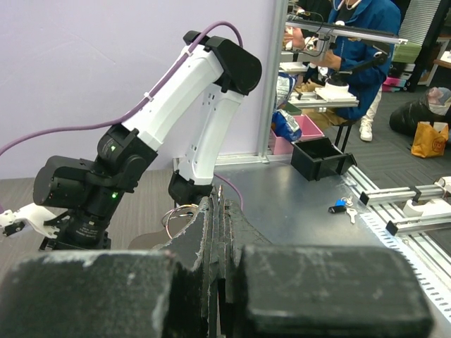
If you stood beside the camera facing the same way as the lens, which side is the key at x=351, y=211 on, right or left? Return JSON.
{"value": "right"}
Would the black bin at x=328, y=161 be left of centre in a horizontally flipped copy of this image? Return JSON.
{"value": "yes"}
